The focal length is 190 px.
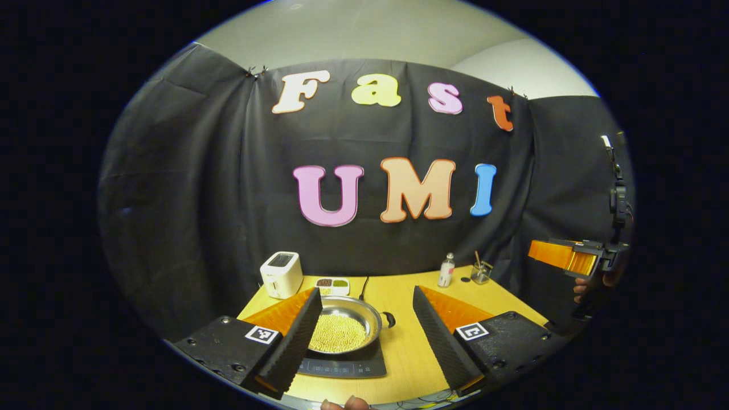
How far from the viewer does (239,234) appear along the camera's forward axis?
73.2 centimetres

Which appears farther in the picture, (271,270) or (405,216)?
(405,216)

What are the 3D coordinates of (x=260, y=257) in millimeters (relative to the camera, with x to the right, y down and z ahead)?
(-517, 279, 772)

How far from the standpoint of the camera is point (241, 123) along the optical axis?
2.245ft

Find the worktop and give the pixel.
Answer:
(410, 347)

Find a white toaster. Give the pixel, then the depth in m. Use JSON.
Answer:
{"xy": [281, 274], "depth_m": 0.577}

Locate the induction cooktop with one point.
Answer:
[345, 364]

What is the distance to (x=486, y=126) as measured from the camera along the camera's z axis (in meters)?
0.688

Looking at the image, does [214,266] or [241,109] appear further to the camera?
[241,109]

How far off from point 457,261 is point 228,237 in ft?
3.791

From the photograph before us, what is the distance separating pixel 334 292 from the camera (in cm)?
68.9

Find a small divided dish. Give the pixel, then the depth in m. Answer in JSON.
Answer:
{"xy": [332, 285], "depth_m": 0.745}

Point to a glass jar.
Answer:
[482,273]

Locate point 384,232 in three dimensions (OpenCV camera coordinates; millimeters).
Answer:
(90, 122, 797)

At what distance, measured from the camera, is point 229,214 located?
2.206 feet

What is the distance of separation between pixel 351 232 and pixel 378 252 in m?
0.170

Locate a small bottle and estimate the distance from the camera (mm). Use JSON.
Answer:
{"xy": [446, 271], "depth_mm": 693}

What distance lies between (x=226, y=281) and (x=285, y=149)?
0.753 metres

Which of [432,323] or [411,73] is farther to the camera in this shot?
[411,73]

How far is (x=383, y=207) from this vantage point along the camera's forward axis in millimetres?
770

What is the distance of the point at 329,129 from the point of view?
708 mm

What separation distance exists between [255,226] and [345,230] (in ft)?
1.457

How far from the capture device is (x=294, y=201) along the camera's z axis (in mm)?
762
